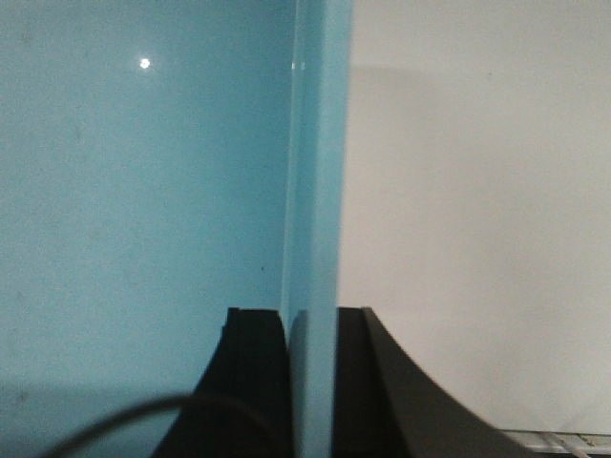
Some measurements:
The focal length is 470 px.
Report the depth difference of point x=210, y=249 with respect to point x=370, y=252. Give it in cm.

About -12 cm

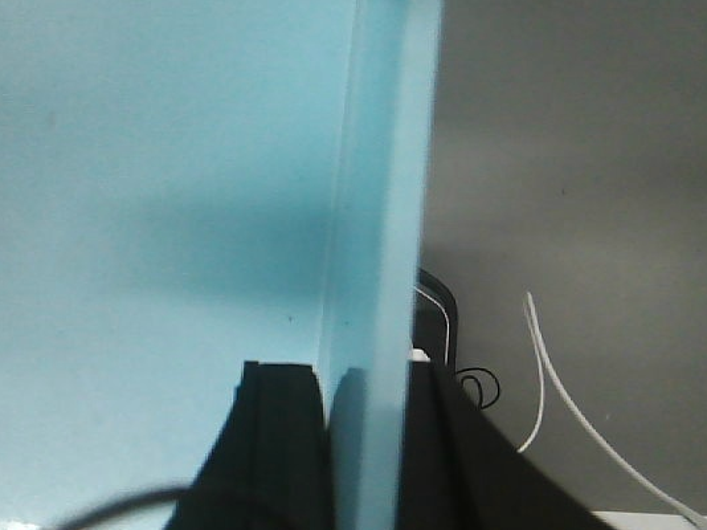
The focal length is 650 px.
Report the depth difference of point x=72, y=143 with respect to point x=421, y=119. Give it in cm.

About 6 cm

